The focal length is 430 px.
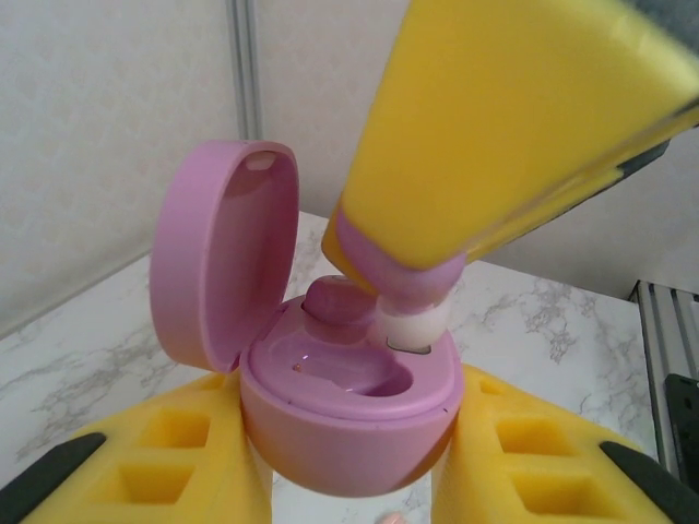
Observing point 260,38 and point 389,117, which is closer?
point 389,117

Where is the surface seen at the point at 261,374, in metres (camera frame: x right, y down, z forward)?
(-0.013, 0.017, 0.065)

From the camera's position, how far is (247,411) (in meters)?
0.07

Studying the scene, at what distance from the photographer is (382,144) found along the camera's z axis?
0.05 metres

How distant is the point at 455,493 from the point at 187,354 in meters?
0.04

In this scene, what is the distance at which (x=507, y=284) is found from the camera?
0.64 metres

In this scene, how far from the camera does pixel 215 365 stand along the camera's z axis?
6.7 cm

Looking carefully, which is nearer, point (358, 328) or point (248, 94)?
point (358, 328)

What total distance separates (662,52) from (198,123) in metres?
0.78

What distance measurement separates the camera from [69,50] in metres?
0.51

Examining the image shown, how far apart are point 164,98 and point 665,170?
73.6 cm

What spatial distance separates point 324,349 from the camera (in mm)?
77

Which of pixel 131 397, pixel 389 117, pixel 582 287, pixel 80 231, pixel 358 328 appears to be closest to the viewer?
pixel 389 117

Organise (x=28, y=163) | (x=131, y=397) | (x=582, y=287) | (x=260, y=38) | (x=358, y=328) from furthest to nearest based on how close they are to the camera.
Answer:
(x=260, y=38) > (x=582, y=287) > (x=28, y=163) > (x=131, y=397) > (x=358, y=328)

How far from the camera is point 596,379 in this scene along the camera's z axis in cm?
49.0

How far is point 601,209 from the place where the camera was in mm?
637

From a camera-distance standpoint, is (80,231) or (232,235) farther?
(80,231)

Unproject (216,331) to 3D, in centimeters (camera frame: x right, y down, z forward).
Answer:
(-2.4, 1.3, 7.7)

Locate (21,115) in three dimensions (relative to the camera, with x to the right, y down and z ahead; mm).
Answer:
(-373, -167, 482)

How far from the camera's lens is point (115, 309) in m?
0.56

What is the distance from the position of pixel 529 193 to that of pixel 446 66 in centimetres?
1.7

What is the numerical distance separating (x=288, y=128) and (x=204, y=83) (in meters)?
0.17

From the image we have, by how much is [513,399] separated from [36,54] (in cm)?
61.5
